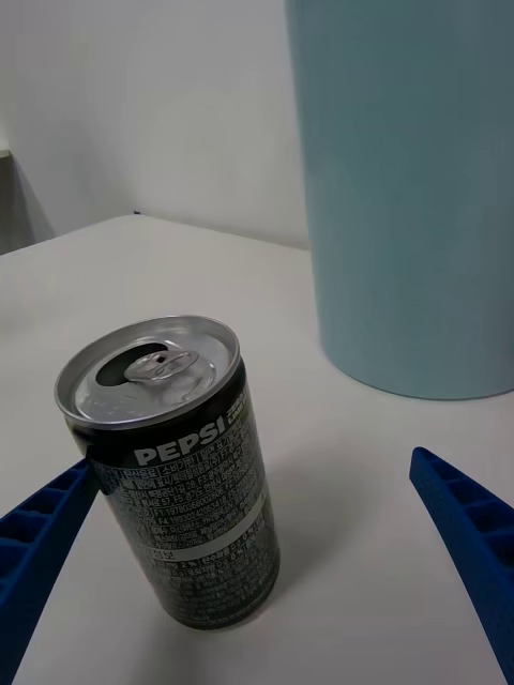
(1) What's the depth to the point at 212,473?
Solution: 11.6 cm
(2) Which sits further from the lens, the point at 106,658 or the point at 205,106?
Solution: the point at 205,106
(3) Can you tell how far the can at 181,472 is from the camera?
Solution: 11.1 cm
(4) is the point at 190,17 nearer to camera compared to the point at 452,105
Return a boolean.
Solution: false
